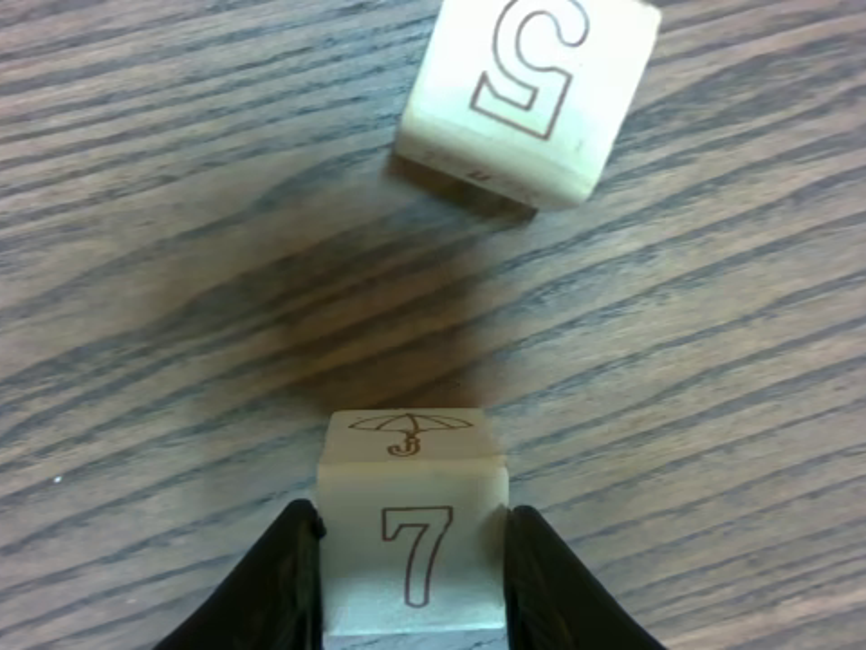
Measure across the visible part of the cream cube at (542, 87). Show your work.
Actual size: about 2.9 cm
Opposite edges: (428, 46), (623, 116)
Apparent size = sqrt((623 - 428)^2 + (116 - 46)^2) = 207 px
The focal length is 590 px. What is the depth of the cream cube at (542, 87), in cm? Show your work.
Distance from the camera = focal length * actual size / apparent size = 590 * 2.9 / 207 = 8.3 cm
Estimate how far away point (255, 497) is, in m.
0.120
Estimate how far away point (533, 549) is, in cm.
7.8
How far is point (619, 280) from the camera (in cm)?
11.8
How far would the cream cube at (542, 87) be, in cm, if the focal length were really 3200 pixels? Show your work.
Distance from the camera = focal length * actual size / apparent size = 3200 * 2.9 / 207 = 44.8 cm
